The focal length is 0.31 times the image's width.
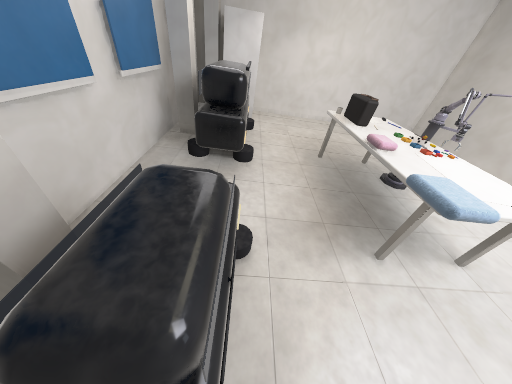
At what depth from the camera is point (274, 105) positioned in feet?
15.654

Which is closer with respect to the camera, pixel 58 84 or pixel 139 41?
pixel 58 84

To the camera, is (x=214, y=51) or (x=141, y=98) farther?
(x=214, y=51)

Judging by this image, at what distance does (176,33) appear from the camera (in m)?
2.316

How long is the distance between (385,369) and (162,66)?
12.685 feet

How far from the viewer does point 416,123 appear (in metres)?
5.061

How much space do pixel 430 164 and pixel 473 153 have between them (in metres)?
3.723

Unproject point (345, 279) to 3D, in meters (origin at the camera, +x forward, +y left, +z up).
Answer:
(1.405, -0.694, -0.678)

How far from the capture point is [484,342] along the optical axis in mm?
1193

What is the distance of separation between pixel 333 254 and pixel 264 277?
662mm

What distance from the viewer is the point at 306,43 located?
13.082 feet

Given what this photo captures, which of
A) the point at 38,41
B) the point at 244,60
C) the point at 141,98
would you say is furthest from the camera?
the point at 244,60

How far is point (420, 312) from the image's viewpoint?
1.288 m

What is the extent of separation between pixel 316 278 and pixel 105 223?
1357mm

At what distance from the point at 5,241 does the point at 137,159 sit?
1767 mm

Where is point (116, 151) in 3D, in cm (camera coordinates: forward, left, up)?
(188.3, 144.9, 42.1)

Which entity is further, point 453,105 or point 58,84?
point 453,105

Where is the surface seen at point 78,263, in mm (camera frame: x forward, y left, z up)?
(449, 440, -177)

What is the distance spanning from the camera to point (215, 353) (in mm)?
599

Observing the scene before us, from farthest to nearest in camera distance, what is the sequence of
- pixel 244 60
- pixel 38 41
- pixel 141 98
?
1. pixel 244 60
2. pixel 141 98
3. pixel 38 41

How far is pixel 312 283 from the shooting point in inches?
52.90

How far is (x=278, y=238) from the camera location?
5.331ft

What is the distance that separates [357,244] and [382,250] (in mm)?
201
